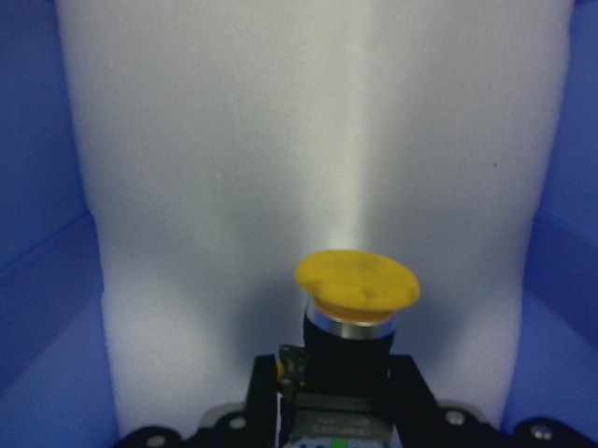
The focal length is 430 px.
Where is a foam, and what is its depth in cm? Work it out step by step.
Position in the image: (256, 135)
Endpoints: (95, 217), (531, 217)
Size in pixels = 531 - 95 = 436 px
True size ~ 16.8 cm
Depth = focal length * true size / size in pixels = 430 * 16.8 / 436 = 16.6 cm
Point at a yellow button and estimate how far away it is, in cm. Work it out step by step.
Position in the image: (353, 284)
Endpoints: (298, 282), (419, 287)
Size in pixels = sqrt((419 - 298)**2 + (287 - 282)**2) = 121 px
True size ~ 4.0 cm
Depth = focal length * true size / size in pixels = 430 * 4.0 / 121 = 14.2 cm
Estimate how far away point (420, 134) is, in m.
0.158
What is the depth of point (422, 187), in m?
0.164
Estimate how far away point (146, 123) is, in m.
0.156
